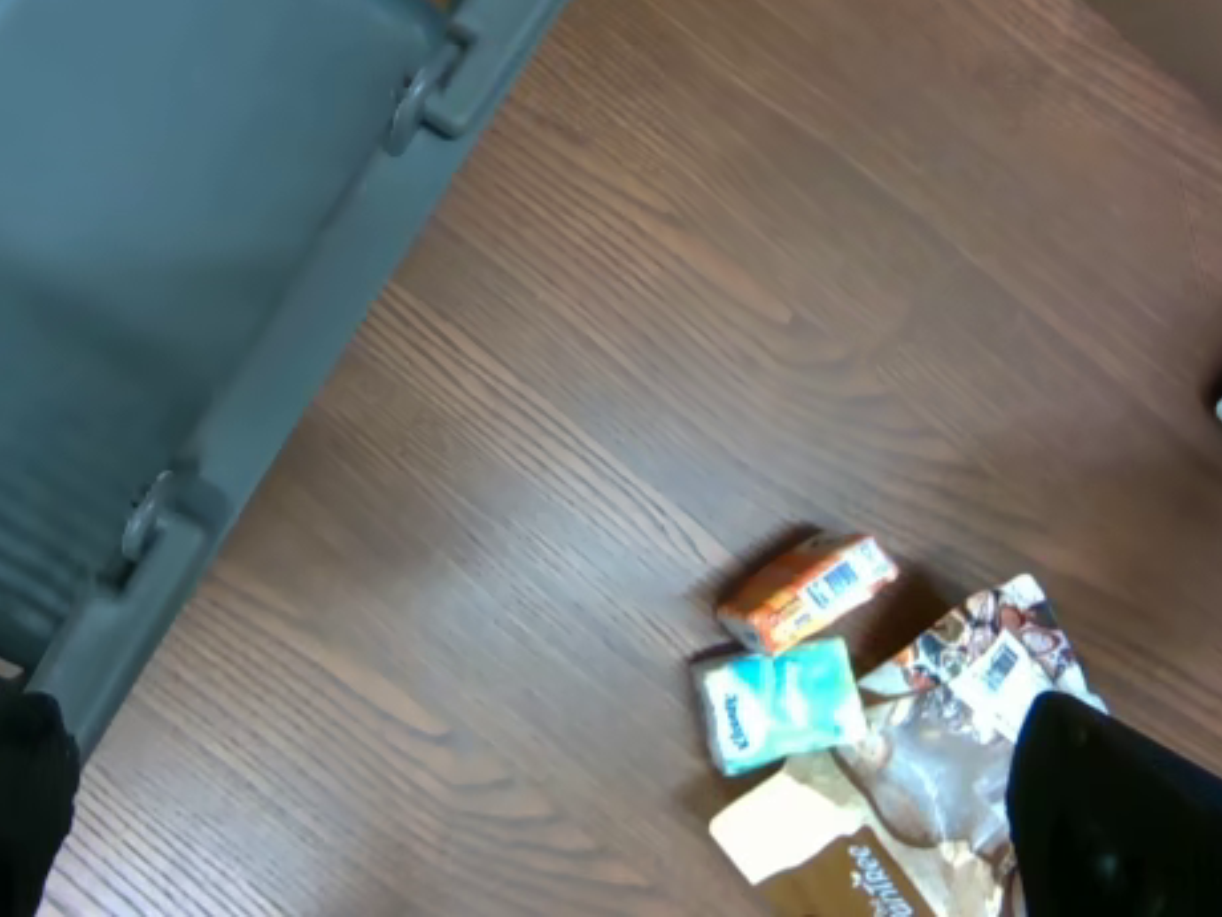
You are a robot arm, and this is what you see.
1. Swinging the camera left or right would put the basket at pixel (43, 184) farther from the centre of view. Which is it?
right
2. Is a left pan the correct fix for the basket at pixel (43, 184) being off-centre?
yes
